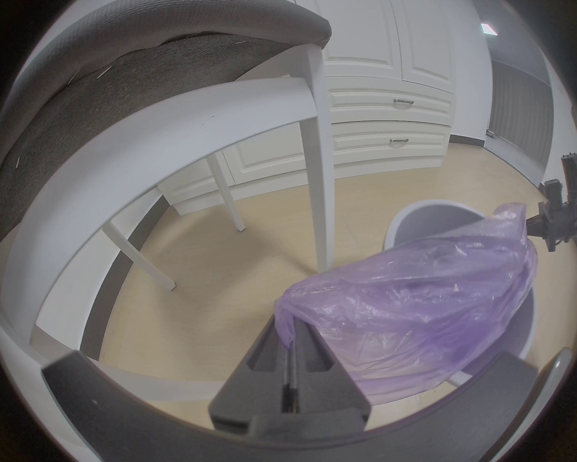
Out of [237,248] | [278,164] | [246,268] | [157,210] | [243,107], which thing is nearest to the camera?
[243,107]

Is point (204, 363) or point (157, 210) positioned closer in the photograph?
point (204, 363)

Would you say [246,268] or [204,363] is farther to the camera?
[246,268]

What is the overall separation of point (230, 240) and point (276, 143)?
42.4 centimetres

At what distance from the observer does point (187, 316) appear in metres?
0.36

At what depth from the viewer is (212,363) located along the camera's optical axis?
0.874ft

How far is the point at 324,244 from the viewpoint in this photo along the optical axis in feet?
0.81

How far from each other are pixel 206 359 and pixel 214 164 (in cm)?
50.3

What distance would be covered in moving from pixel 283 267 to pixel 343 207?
320mm

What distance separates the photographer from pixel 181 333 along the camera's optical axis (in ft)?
1.06

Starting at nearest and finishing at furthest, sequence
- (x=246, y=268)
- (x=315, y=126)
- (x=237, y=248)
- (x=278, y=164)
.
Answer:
(x=315, y=126)
(x=246, y=268)
(x=237, y=248)
(x=278, y=164)

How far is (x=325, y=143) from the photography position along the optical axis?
0.15 meters

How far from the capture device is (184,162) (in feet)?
0.22

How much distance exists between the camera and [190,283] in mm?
442

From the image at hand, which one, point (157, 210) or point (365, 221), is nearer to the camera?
point (365, 221)

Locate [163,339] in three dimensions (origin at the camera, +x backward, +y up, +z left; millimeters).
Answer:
(-311, -306, 355)

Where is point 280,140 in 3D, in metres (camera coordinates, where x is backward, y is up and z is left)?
(-0.569, 0.365, 0.029)

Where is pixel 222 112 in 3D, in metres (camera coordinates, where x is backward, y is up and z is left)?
(-0.071, 0.067, 0.037)

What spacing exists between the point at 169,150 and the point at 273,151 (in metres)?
0.61

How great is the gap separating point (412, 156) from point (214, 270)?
1.05 meters

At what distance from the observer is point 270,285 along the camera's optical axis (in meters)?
0.39

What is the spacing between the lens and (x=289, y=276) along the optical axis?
1.322 ft

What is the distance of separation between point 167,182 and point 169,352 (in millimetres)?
711
